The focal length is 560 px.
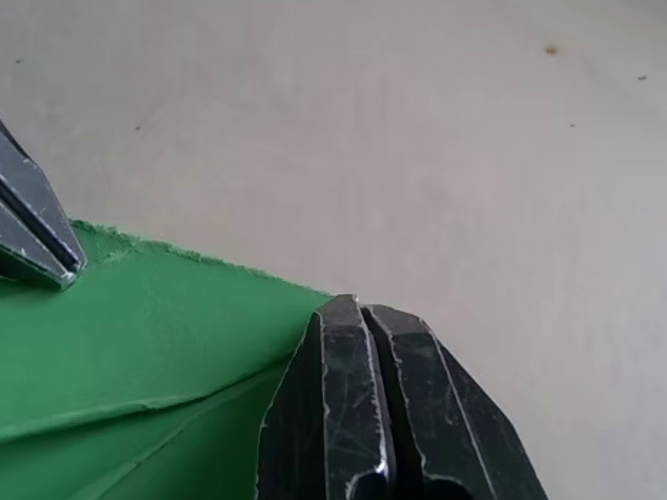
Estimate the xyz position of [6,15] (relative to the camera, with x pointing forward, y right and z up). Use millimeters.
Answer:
(151, -91, 65)

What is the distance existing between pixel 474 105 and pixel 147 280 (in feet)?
0.300

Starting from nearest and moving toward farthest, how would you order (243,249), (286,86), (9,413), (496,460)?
(496,460) → (9,413) → (243,249) → (286,86)

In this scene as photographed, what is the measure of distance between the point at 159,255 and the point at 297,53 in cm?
6.9

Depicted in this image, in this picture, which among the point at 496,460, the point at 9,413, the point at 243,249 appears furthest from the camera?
the point at 243,249

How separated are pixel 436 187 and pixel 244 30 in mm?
70

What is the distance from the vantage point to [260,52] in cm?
14.8

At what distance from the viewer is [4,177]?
0.314 ft

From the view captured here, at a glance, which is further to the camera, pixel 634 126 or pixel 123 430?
pixel 634 126

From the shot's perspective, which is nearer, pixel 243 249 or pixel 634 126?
pixel 243 249

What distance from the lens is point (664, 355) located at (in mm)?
110

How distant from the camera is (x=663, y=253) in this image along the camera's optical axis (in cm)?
12.4

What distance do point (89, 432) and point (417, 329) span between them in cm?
5.7

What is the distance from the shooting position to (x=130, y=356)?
0.098 m

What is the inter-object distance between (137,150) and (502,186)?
0.085 m

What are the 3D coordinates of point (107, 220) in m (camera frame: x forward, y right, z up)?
(0.117, -0.048, 0.006)

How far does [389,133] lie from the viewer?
5.35 inches

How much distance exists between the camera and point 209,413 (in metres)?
0.094

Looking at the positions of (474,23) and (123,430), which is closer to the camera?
(123,430)

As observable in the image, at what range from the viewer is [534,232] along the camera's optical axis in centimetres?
12.4

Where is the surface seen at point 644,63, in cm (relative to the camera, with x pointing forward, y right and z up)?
(15.8, 8.8, 5.3)

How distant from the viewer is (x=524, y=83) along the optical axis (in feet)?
0.489

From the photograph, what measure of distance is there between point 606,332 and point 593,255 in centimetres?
1.8
